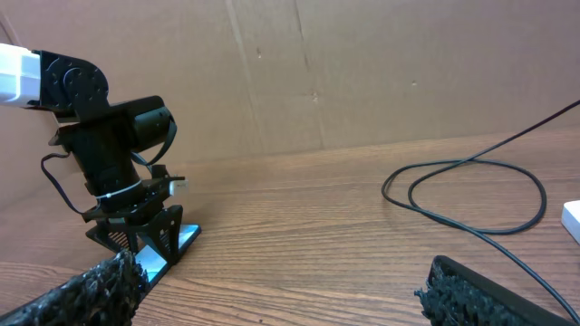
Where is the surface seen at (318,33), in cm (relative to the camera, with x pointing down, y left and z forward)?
(-24.4, -5.9, 55.5)

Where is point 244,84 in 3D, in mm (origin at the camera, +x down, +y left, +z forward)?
(-170, 95, 646)

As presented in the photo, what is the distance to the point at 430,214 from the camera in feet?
1.23

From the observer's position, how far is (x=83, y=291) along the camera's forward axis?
6.8 centimetres

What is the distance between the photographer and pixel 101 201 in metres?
0.36

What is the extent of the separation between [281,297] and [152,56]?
2.029 feet

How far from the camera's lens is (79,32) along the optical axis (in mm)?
712

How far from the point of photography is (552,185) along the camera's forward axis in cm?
37.4

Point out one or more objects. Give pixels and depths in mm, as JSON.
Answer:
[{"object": "cardboard wall", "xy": [363, 73], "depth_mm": 563}, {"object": "phone", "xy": [155, 263], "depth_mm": 408}]

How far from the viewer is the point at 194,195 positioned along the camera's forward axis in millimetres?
606

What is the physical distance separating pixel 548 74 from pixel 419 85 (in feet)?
0.64

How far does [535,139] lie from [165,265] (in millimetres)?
611

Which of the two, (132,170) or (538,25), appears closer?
(132,170)

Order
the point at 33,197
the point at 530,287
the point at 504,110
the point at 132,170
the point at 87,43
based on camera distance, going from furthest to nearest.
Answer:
the point at 33,197 > the point at 87,43 > the point at 504,110 > the point at 132,170 > the point at 530,287

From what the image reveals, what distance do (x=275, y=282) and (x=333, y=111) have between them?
0.38 m

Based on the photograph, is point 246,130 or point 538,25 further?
point 246,130

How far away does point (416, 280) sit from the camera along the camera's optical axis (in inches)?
11.71

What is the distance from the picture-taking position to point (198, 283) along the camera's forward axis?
0.37 metres
